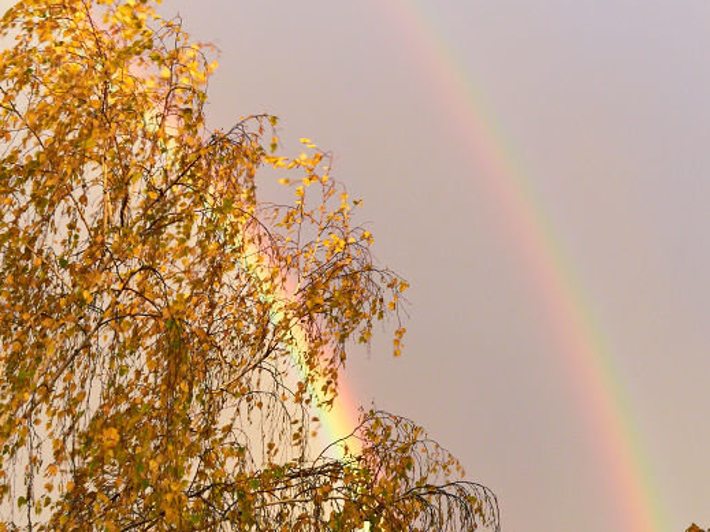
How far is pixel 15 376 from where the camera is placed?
514cm

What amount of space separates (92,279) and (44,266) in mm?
267

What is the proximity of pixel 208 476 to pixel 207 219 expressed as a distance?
1.48 meters

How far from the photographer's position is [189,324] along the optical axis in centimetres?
563

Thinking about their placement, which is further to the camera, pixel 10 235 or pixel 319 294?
pixel 319 294

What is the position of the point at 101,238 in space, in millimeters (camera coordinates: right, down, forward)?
(-1326, -144, 5555)

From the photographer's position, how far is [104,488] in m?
5.42

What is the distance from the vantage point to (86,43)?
5.93 meters

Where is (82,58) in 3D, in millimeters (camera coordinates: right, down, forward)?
(-1520, -1163, 5913)

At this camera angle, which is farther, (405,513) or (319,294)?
(319,294)

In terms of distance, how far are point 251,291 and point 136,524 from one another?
169 cm

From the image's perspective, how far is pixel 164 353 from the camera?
223 inches

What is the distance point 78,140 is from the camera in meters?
5.62

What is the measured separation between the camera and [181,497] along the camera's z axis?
15.0 ft

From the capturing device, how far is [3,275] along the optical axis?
17.9 ft

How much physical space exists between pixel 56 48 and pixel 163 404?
2.09 m

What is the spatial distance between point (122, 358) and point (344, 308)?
5.27 feet

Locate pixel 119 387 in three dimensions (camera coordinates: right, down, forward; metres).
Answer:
(-1.25, 0.65, 5.63)

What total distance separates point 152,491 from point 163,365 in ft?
2.89

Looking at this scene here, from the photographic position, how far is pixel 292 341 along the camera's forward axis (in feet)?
21.6
